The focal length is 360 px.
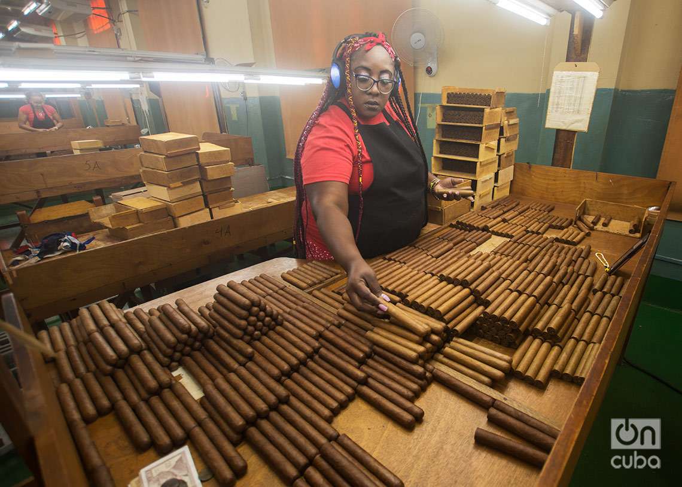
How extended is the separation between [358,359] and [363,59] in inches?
80.6

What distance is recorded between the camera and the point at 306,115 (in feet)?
34.0

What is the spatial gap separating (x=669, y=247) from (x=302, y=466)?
6416 millimetres

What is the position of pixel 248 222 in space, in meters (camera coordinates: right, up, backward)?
(-1.26, 0.28, -4.95)

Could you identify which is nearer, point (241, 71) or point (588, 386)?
point (588, 386)

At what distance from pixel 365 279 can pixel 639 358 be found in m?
3.84

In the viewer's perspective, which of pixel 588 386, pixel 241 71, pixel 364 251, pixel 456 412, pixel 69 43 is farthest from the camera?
pixel 69 43

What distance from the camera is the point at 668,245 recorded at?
533cm

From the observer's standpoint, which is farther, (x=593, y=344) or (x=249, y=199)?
(x=249, y=199)

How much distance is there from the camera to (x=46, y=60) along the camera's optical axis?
3.02 m

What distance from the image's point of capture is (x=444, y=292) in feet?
7.36

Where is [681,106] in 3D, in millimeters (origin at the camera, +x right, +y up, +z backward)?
(4377, 1759, -4680)

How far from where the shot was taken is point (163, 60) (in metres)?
4.68

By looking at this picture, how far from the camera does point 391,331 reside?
194cm

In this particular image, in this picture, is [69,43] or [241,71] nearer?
[241,71]

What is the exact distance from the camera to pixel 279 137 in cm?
1185

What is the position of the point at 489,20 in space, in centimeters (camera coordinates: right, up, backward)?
(259, 389, -632)

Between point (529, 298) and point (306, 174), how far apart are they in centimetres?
163

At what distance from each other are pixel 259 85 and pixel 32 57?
8883mm

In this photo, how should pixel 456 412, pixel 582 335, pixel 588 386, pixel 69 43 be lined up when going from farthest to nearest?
pixel 69 43 → pixel 582 335 → pixel 456 412 → pixel 588 386

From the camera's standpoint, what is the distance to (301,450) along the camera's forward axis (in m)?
1.41

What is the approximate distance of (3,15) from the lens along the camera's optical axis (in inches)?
538

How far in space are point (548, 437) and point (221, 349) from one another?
61.2 inches
